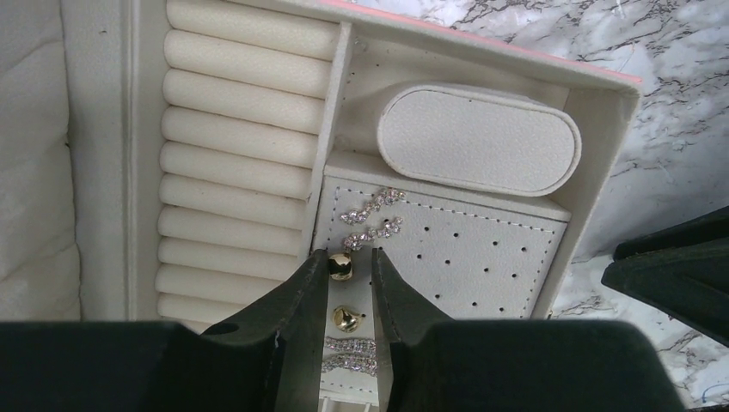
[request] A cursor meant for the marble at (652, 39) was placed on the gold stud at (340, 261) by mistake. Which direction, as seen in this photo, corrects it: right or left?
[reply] Right.
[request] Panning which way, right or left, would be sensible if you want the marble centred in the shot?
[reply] Right.
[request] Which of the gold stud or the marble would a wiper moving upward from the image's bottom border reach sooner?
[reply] The gold stud.
